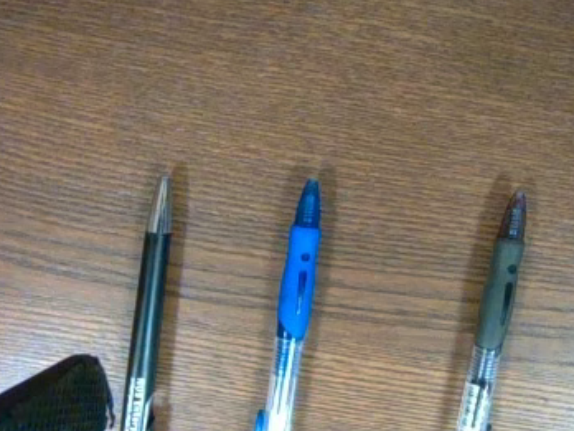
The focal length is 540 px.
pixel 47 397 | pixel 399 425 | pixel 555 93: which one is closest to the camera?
pixel 47 397

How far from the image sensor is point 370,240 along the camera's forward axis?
19.8 cm

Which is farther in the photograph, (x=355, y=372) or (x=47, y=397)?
(x=355, y=372)

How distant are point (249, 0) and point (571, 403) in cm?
19.3

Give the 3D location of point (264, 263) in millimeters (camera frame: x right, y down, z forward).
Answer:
(-7, 18, 205)

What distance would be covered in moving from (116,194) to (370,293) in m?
0.101

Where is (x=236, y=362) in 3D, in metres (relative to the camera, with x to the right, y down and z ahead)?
(-0.018, 0.056, 0.211)

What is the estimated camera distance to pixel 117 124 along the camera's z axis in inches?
8.21

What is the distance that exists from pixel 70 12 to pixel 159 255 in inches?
3.71

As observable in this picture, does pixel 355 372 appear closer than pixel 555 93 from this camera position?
No

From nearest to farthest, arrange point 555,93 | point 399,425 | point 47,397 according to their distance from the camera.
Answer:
point 47,397, point 555,93, point 399,425

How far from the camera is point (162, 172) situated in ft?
0.682

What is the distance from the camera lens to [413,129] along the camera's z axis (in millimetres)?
191

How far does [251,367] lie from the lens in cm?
21.1

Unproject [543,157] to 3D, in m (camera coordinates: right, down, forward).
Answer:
(0.094, -0.021, 0.184)

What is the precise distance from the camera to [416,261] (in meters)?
0.196

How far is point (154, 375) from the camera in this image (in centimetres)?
21.3

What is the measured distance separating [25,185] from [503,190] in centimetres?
17.8

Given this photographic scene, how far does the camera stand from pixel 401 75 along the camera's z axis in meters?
0.189

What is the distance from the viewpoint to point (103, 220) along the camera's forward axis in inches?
8.40

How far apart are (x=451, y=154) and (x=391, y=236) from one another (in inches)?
1.48

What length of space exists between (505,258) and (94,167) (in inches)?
6.06
